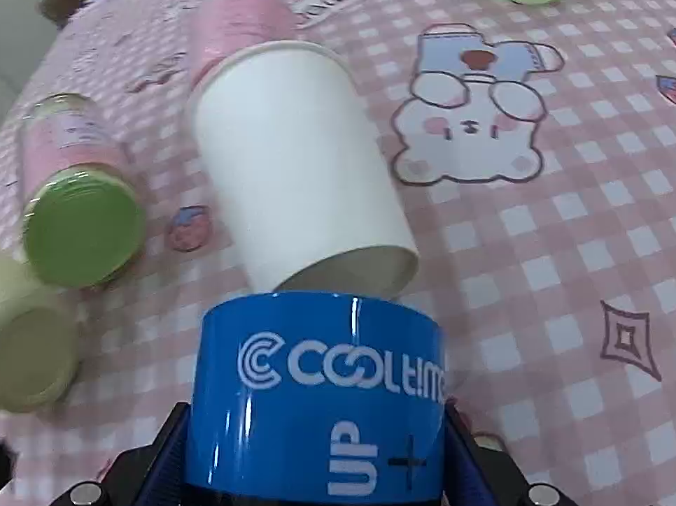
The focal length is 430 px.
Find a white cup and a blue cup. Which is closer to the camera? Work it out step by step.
White cup: at (285, 134), depth ≈ 12.6 cm
Blue cup: at (312, 490), depth ≈ 7.7 cm
Comparison: 7.7 < 12.6
Answer: blue cup
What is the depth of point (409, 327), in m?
0.09
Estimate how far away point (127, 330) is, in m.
0.20
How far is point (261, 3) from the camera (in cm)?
20.1
